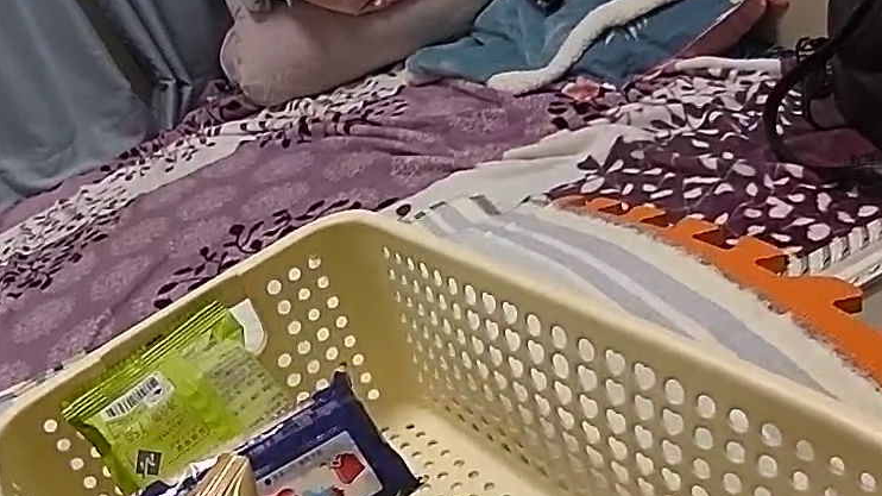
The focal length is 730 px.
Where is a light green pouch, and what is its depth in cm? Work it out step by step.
Pixel: (175, 405)
Edges: (103, 455), (253, 354)
Apparent size = sqrt((253 - 103)**2 + (455 - 354)**2) = 181 px
True size ~ 7.0 cm
Distance from the camera = focal length * true size / apparent size = 730 * 7.0 / 181 = 28.2 cm
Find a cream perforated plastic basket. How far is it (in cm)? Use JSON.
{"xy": [743, 491], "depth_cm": 18.2}
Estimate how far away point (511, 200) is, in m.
0.750
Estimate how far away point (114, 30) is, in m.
1.368
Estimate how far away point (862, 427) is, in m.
0.141
